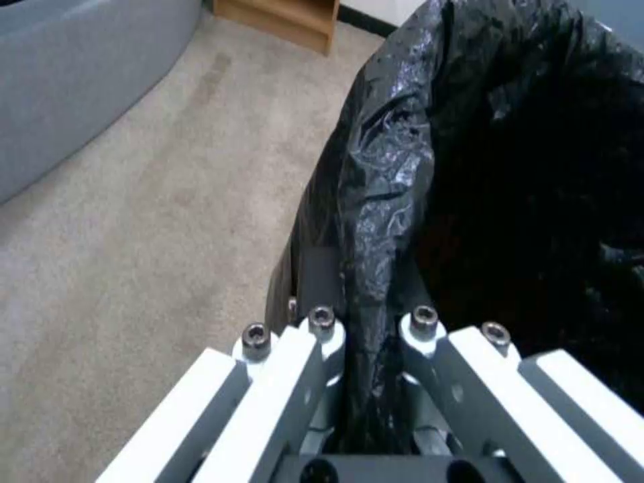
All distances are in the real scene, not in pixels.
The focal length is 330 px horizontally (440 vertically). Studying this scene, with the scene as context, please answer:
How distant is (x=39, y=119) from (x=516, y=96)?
2.093 ft

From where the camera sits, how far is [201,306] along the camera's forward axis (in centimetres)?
48.6

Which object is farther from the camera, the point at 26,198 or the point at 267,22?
the point at 267,22

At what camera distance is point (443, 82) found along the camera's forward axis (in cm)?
15.0

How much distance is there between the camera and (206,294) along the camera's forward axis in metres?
0.500

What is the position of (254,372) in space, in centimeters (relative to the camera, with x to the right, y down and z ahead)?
(-1.7, 2.4, 8.0)

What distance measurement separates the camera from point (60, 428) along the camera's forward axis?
359mm

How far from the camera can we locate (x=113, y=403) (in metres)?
0.386

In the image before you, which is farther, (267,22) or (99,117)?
(267,22)

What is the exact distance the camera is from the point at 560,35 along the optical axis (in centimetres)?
15.2

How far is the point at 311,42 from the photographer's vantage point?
1104mm

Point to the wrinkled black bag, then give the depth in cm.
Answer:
[382,201], 10.2 cm

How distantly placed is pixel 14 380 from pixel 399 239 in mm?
482

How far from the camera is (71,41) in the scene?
1.709 feet

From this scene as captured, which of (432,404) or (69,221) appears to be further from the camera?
(69,221)

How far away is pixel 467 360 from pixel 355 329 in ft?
0.099

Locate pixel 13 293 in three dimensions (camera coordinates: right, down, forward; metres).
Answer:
(-0.405, 0.052, 0.424)

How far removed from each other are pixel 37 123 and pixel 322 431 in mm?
629
